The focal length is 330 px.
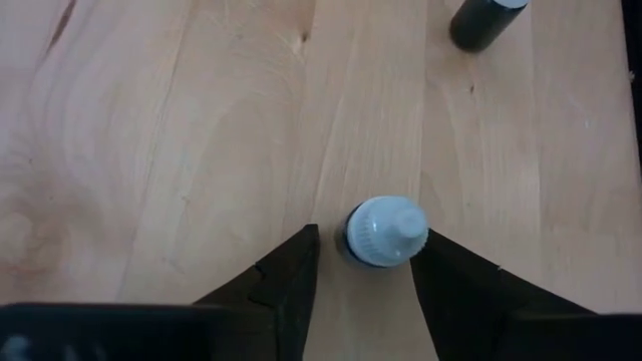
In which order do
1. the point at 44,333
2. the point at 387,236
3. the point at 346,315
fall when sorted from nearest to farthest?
the point at 44,333 < the point at 387,236 < the point at 346,315

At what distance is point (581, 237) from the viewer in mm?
105

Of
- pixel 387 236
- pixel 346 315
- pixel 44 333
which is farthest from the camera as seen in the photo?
pixel 346 315

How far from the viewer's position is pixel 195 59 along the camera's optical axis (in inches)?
4.15

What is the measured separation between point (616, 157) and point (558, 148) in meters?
0.02

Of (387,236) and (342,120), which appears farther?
(342,120)

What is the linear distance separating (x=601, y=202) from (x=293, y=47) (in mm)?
115

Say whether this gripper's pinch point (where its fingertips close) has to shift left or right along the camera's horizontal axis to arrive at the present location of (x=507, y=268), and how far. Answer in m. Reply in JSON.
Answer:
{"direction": "right", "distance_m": 0.047}

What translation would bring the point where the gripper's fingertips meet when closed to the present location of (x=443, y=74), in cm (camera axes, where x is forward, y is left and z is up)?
(0.1, -3.1, 5.6)

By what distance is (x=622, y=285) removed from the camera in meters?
0.10

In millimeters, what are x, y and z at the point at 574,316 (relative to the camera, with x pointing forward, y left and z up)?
(45, -35, -19)

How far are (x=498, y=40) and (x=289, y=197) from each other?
0.302 feet

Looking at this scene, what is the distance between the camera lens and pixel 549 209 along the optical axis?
0.10 m

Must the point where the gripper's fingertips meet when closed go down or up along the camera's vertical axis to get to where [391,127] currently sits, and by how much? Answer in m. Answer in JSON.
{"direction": "up", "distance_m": 0.037}

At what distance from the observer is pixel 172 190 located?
0.318ft

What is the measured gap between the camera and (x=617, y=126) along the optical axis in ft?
0.37

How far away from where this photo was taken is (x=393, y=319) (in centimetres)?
9.5

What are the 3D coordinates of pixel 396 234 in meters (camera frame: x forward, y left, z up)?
(0.072, -0.016, -0.011)

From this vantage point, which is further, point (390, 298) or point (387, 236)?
point (390, 298)

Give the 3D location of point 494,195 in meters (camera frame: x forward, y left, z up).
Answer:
(0.104, -0.055, -0.004)

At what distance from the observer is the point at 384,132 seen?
105 mm

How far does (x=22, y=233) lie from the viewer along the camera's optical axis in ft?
0.30

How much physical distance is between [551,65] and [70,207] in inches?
6.46

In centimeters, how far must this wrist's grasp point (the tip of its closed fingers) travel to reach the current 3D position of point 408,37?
7.3

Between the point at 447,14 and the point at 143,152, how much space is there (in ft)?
0.38

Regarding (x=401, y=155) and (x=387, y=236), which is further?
(x=401, y=155)

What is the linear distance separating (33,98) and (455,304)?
136 mm
